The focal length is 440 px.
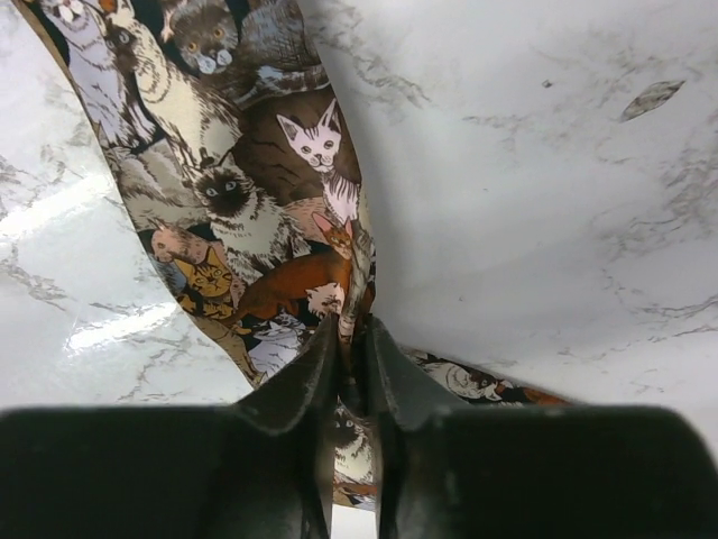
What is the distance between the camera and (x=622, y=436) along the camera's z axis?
33mm

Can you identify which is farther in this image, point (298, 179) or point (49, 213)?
point (49, 213)

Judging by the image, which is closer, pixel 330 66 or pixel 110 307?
pixel 330 66

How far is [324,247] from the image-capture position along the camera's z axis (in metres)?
0.125

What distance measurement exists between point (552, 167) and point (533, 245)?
0.94 inches

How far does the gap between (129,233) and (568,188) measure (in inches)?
5.23

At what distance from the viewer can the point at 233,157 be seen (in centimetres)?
11.3

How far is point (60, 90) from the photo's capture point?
117mm

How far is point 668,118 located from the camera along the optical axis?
10.6 cm

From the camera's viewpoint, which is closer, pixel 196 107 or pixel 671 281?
pixel 196 107

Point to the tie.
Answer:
(224, 202)

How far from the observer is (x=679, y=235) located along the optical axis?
0.123m

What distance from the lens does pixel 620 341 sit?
14.6 centimetres

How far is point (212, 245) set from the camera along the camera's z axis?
128 mm

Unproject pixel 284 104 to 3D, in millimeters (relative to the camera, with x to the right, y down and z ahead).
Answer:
(-17, -40, 105)

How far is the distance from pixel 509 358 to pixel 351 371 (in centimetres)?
5.9

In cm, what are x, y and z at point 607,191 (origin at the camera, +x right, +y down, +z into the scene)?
(6.8, -2.1, 11.8)
